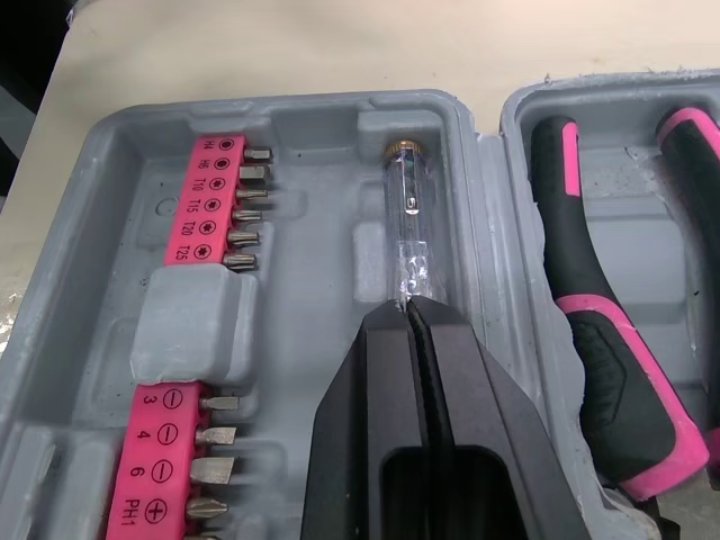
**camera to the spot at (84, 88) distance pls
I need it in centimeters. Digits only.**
18.4

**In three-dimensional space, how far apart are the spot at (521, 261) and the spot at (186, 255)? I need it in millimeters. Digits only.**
88

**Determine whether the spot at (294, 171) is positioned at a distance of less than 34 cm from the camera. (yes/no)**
yes

